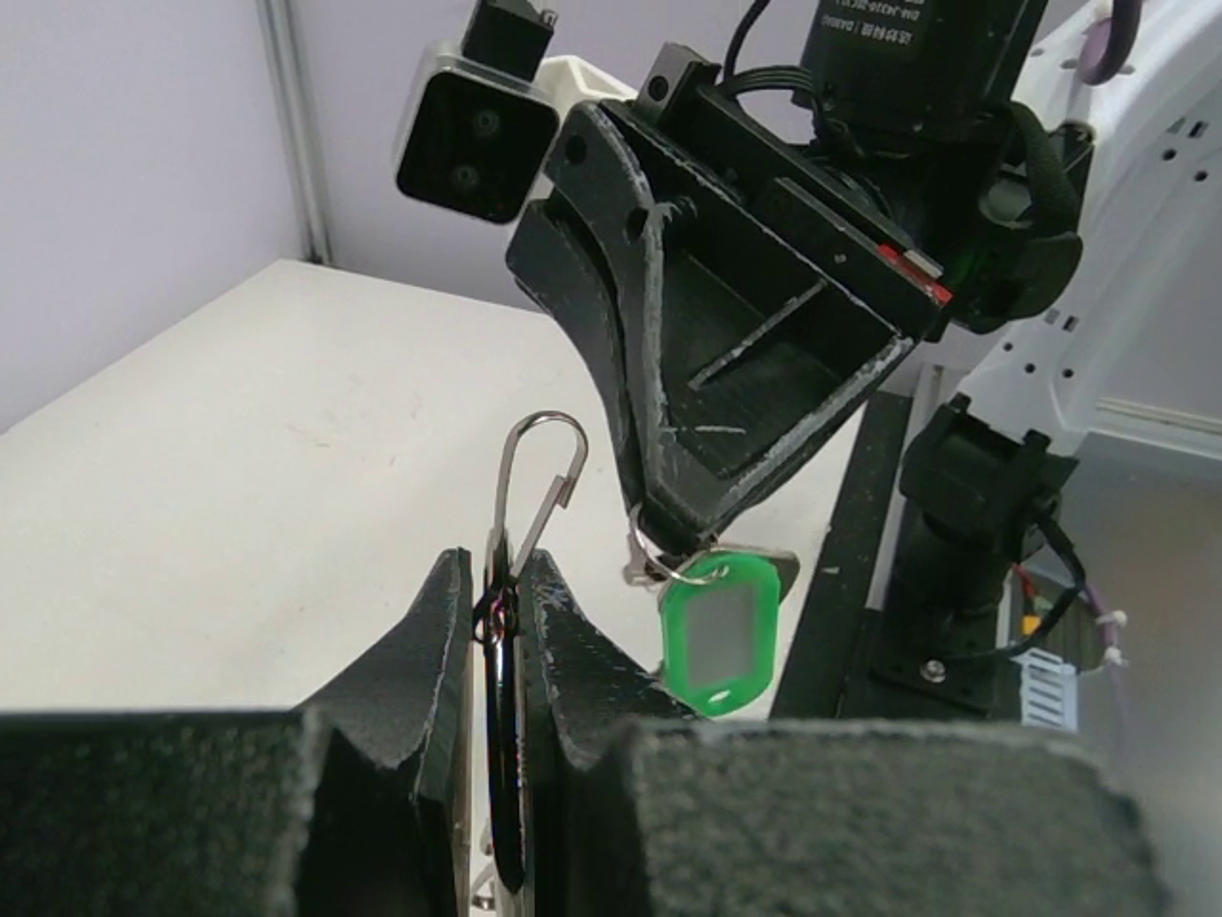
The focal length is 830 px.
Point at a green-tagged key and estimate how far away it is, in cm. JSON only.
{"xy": [720, 597], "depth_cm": 14.2}
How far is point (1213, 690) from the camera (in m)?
0.51
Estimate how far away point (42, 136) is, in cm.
70.9
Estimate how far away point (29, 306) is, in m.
0.74
